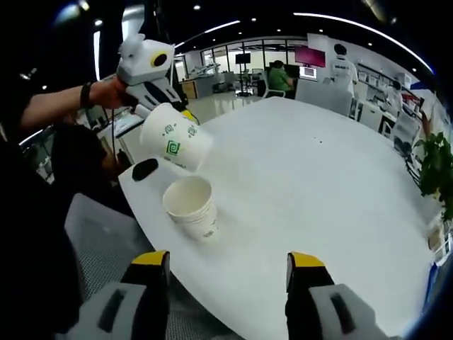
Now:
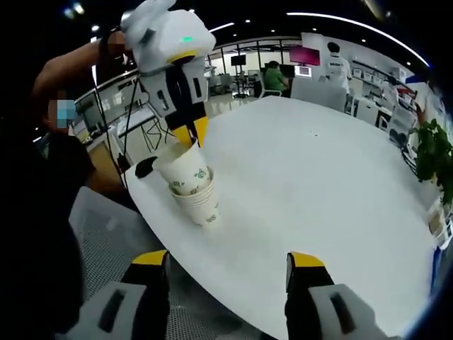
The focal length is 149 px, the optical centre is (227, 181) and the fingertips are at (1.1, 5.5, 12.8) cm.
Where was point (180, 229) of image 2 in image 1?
[176, 239]
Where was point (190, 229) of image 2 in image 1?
[187, 241]
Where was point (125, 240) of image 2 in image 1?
[120, 248]
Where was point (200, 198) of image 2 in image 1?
[197, 213]
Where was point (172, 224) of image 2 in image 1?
[167, 233]
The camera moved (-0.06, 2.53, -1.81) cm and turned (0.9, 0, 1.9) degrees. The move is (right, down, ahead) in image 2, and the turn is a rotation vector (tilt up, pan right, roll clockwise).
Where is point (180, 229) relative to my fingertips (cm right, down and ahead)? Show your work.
In image 1: (176, 239)
Lens distortion: too large to triangulate
Depth by eye ≈ 28.4 cm
Right of the camera ≈ -9.7 cm
Down from the camera ≈ 9.7 cm
Offset = (right, down, depth) - fingertips = (-9.7, 9.7, 28.4) - (1.1, 5.5, 12.8) = (-10.8, 4.2, 15.6) cm
Between the fingers? no
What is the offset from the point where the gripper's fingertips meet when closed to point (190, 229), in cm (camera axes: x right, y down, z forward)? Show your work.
In image 1: (187, 241)
Lens distortion: too large to triangulate
Depth by eye ≈ 28.2 cm
Right of the camera ≈ -7.3 cm
Down from the camera ≈ 9.5 cm
Offset = (right, down, depth) - fingertips = (-7.3, 9.5, 28.2) - (1.1, 5.5, 12.8) = (-8.4, 4.0, 15.4) cm
Between the fingers? no
